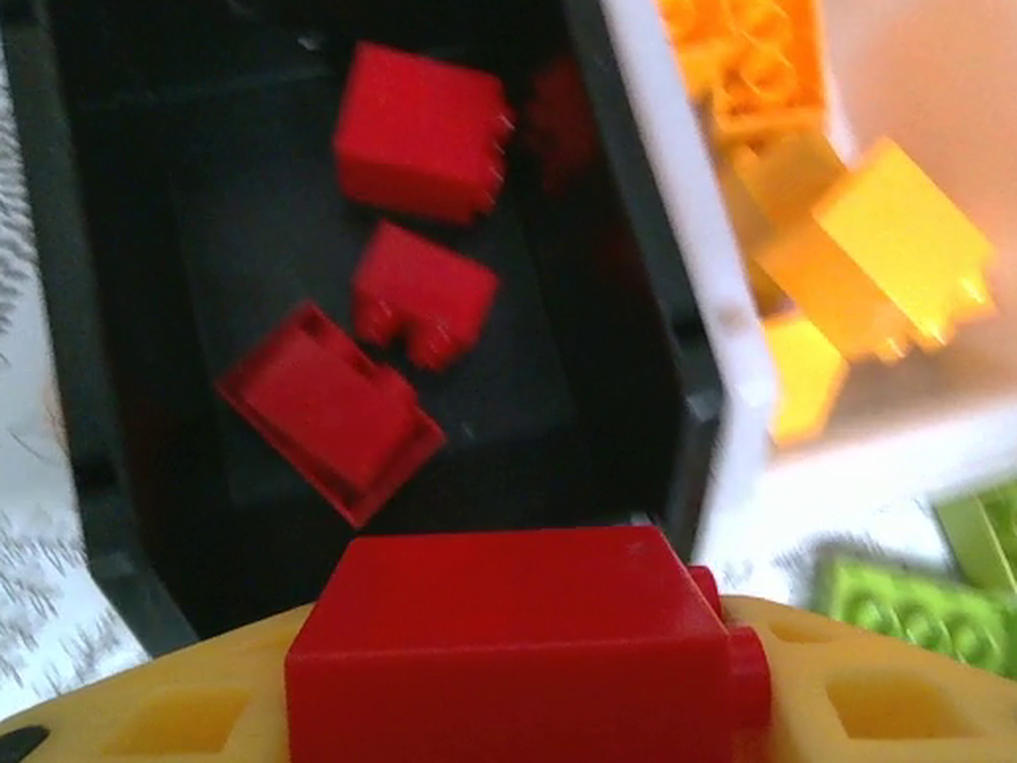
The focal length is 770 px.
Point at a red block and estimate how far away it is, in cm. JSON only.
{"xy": [523, 659], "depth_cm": 6.2}
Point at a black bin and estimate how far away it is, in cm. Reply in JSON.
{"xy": [50, 275], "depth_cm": 13.6}
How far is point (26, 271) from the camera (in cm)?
20.9
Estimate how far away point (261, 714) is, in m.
0.066
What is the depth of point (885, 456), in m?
0.194
